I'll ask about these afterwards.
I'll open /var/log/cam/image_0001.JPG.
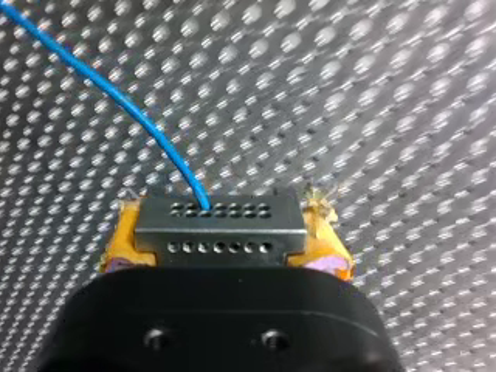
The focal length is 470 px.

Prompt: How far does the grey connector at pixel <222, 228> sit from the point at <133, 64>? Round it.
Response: 9 in

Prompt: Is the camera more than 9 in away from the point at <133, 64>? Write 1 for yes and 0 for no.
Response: 1

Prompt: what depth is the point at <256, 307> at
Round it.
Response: 3 in

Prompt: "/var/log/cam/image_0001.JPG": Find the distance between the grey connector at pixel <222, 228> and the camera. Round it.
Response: 5 in

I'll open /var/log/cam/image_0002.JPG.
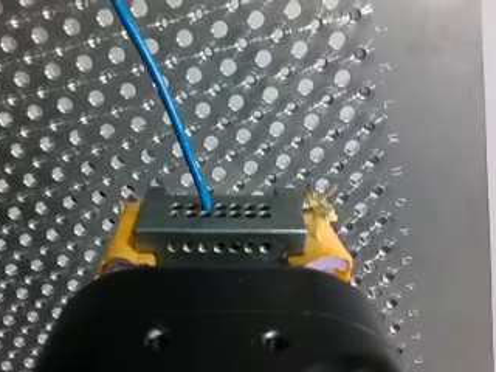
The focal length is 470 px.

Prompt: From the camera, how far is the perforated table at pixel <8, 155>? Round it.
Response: 11 in

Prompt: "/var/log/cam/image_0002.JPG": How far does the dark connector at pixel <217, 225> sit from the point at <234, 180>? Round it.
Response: 7 in

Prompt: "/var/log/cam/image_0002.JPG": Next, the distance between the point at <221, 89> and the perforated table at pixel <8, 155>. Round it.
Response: 6 in

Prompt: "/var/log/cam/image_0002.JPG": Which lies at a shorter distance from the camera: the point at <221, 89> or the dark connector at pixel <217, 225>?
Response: the dark connector at pixel <217, 225>

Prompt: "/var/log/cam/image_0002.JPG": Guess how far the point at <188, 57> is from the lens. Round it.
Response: 11 in

